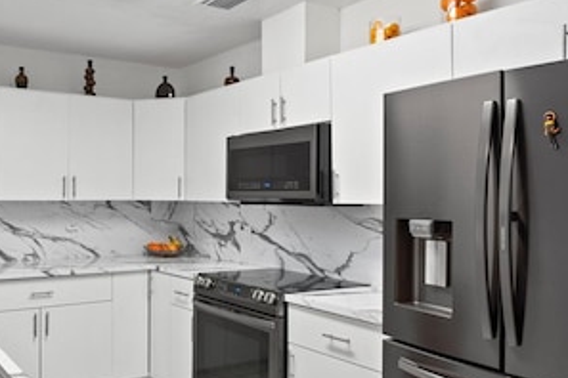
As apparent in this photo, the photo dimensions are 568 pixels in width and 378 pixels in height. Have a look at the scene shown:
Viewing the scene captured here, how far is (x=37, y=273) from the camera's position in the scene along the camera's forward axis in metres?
3.60

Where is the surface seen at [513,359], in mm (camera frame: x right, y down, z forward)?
(638, 496, 1886)

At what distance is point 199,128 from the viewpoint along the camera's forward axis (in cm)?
415

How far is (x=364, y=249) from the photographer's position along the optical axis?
345 cm

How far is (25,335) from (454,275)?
2.68 m

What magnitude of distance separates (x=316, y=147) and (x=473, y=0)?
0.95 m

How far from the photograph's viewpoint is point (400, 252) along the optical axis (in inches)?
88.9

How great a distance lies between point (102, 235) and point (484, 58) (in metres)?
3.09

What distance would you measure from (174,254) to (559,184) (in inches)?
129

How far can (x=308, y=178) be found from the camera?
3181mm

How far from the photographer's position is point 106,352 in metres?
3.85

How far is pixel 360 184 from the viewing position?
305 centimetres

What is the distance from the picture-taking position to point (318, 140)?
3.18 meters

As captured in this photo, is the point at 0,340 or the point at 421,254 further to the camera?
the point at 0,340

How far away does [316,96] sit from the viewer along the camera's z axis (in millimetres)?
3275

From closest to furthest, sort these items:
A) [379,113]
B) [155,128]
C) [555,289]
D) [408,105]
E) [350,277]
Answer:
[555,289], [408,105], [379,113], [350,277], [155,128]

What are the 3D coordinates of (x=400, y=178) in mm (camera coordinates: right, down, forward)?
(393, -35, 2249)

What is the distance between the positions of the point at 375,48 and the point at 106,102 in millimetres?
2127

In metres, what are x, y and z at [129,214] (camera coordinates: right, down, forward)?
(-1.27, 0.21, 4.71)

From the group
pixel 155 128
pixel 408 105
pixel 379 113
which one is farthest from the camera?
pixel 155 128

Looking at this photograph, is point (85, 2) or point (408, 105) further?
point (85, 2)

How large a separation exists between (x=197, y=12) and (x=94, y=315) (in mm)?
2071

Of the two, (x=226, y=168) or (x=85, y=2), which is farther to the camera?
(x=226, y=168)
